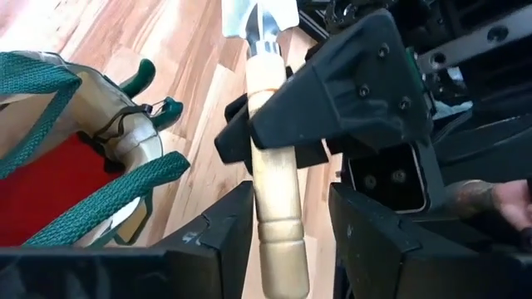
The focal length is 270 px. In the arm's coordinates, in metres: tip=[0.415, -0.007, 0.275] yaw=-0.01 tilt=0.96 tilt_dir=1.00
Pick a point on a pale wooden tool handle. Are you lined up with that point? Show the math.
Pale wooden tool handle: at (283, 252)
Going straight down, the gripper lands at: (135, 245)
Error right in the picture ≈ -0.009 m (measured in the arm's xy plane; from this camera angle, the point appears right of the landing spot)
Error up in the picture ≈ -0.022 m
Picture right, in the arm's axes = (cos(yaw), sin(yaw)) = (cos(-0.01), sin(-0.01)) = (1.000, -0.010)
Picture up, in the arm's axes = (-sin(yaw), cos(yaw)) = (0.010, 1.000)
Move = error right · picture right + error up · picture up = -0.009 · (1.000, -0.010) + (-0.022) · (0.010, 1.000) = (-0.009, -0.022) m
Goal = tip + move = (0.415, -0.007) + (-0.009, -0.022) = (0.406, -0.029) m
Distance to move = √((-0.009)² + (-0.022)²) = 0.024 m
Lined up (within 0.02 m)? 0.024 ≥ 0.02, so no
